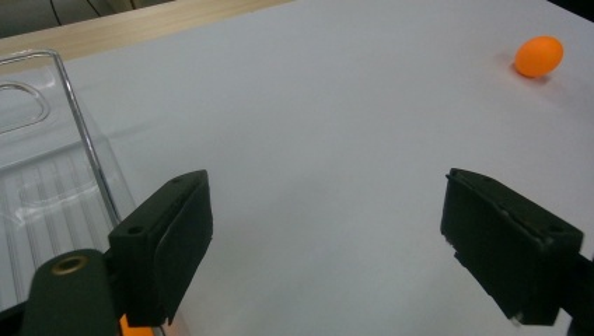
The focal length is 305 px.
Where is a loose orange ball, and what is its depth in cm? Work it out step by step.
Location: (540, 58)
Opposite edges: (524, 42), (551, 70)
Size in pixels = √((551 − 524)² + (70 − 42)²) = 39 px
Actual size ≈ 4.0 cm
Distance = focal length × actual size ÷ size in pixels = 305 × 4.0 ÷ 39 = 31.3 cm
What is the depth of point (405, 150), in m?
0.25
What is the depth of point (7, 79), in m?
0.26
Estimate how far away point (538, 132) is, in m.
0.28
